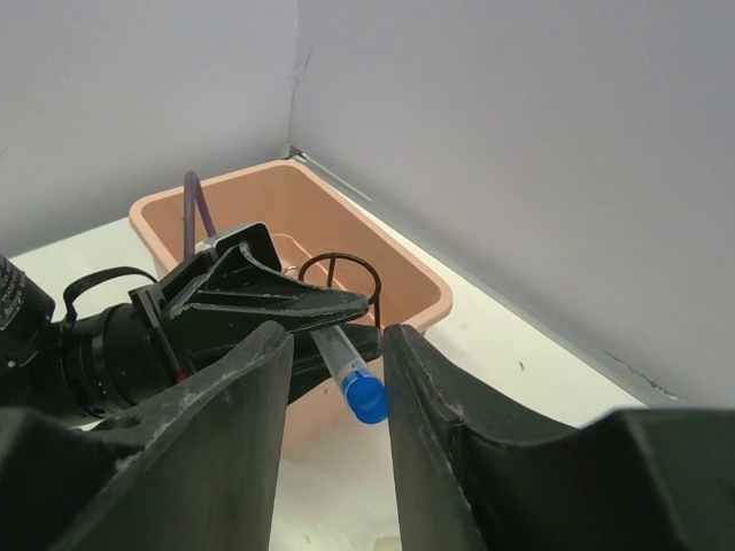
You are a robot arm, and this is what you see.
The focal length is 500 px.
(1) What's the range from the camera to the point at [426, 88]? No need to be exact. Reply in plain English.
Solution: Around 26 inches.
(2) What's the range from the camera to the point at [458, 247]? No need to be exact. Reply in plain English.
Solution: Around 29 inches.
(3) What's the range from the camera to the point at [387, 107]? No need to be exact. Reply in plain English.
Solution: Around 29 inches.
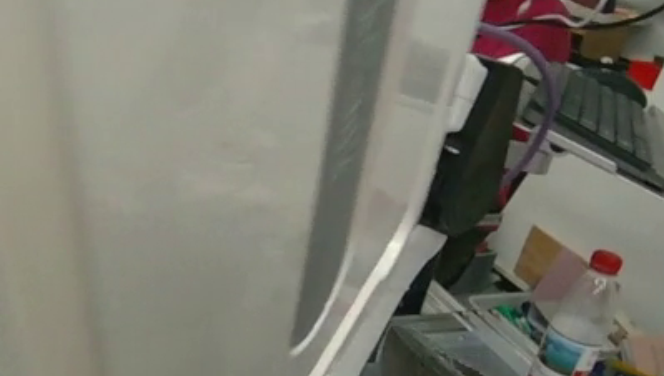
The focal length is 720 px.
(4) What's the range from the camera to the point at [633, 235]? No need to be exact. Reply in plain English.
Solution: Around 107 inches.
(5) What's the range from the camera to the point at [568, 115]? No need to be exact. Reply in plain English.
Solution: Around 29 inches.
(6) What's the range from the camera to the point at [584, 212]? No need to be exact. Reply in plain English.
Solution: Around 115 inches.
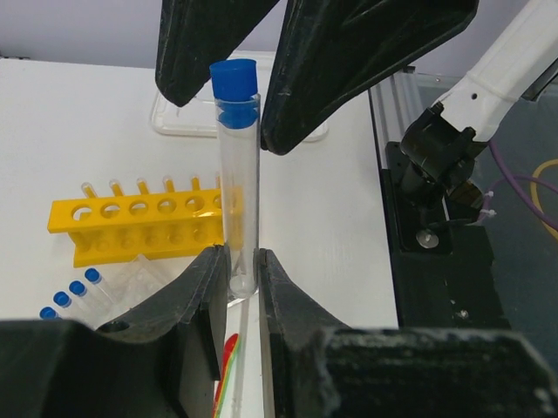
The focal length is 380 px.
(7) What's the range from the camera to the point at [185, 314]? No need to be exact. Reply in plain English.
Solution: Around 3 inches.
(8) What's the range from the camera to the point at [450, 289]? No need to be exact. Reply in plain English.
Solution: Around 20 inches.
(9) What's the range from the camera to the point at [340, 292]? No need to be exact. Reply in plain English.
Solution: Around 19 inches.
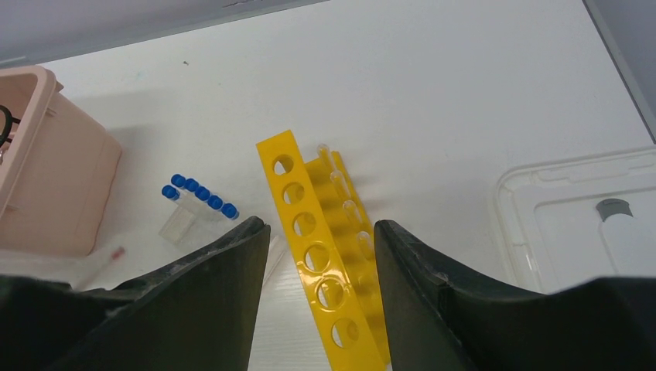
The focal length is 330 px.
(10) What's the range from the camera to the point at [135, 168]? No need to be exact. Reply in plain English.
Solution: Around 19 inches.
(11) What's the range from the camera to the point at [511, 111]? No need to be exact. Reply in plain English.
Solution: Around 15 inches.
(12) What's the range from the camera to the point at [123, 118]? No need to be exact. Reply in plain English.
Solution: Around 20 inches.
